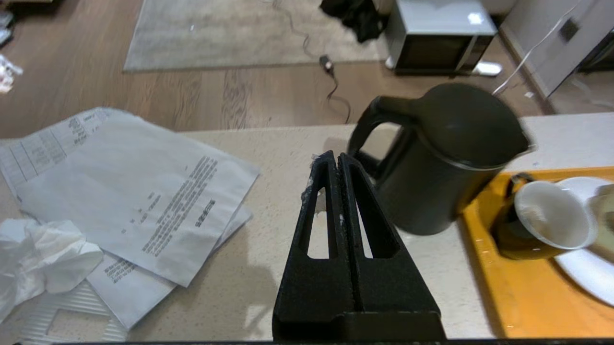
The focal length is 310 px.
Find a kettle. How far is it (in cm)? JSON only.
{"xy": [461, 138], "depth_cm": 31.8}
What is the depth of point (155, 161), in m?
0.51
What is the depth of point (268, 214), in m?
0.47
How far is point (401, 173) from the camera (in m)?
0.39
